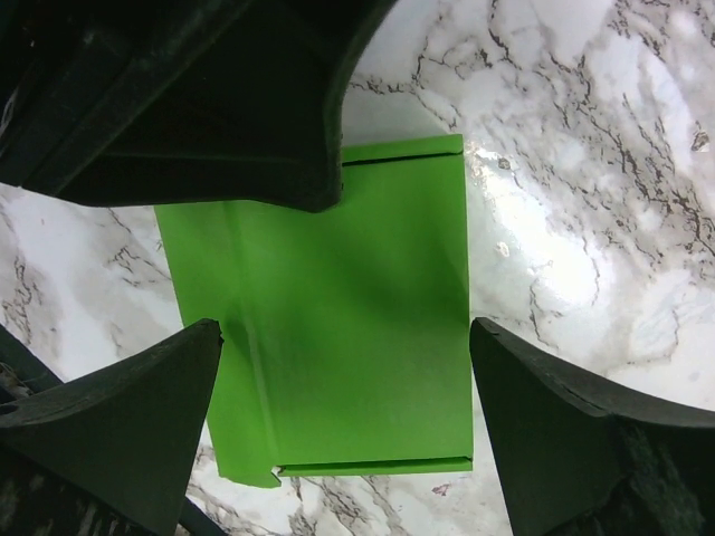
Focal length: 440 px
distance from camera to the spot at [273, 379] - 6.5 inches
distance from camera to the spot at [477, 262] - 6.9 inches
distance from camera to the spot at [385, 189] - 5.6 inches
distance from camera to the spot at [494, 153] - 6.4 inches
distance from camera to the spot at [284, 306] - 6.1 inches
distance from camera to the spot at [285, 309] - 6.1 inches
